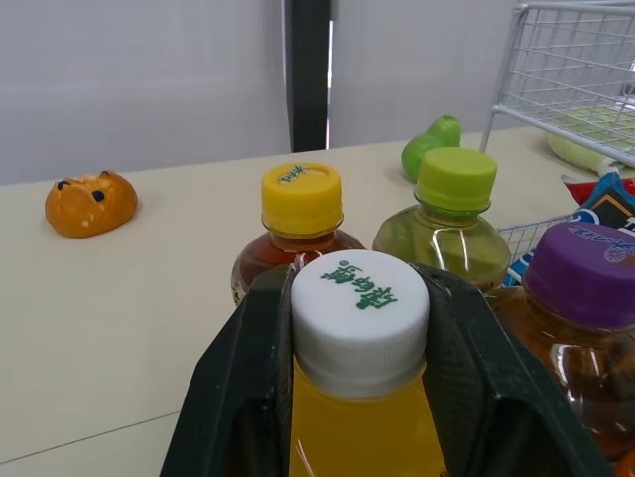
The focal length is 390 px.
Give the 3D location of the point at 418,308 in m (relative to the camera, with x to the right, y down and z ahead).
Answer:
(0.020, 0.014, 0.080)

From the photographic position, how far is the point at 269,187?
0.141m

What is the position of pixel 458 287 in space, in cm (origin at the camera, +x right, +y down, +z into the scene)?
(2.9, 1.0, 8.1)

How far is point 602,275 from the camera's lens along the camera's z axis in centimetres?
9.7

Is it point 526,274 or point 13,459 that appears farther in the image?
point 13,459

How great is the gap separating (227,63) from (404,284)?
0.652 m

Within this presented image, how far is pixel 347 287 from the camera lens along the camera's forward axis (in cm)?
8.7

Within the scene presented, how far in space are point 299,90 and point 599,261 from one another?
0.654 meters

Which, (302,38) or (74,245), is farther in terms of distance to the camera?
(302,38)

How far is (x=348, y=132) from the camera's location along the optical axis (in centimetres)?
76.6

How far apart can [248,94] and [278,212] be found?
0.596 meters

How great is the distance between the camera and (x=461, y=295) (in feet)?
0.256

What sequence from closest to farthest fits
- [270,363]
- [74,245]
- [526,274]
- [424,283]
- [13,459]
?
[270,363], [424,283], [526,274], [13,459], [74,245]

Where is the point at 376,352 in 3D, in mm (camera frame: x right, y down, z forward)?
(11, 22, 75)

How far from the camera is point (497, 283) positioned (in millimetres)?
164

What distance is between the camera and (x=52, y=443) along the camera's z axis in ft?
0.717

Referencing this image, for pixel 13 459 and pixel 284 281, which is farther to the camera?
pixel 13 459

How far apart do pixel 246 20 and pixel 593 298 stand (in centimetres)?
65.8

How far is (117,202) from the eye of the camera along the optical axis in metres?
0.401

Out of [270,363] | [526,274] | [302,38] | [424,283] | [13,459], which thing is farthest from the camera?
[302,38]

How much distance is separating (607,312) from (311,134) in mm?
676

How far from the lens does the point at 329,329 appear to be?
0.076 meters

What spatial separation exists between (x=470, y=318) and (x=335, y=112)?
0.714 meters
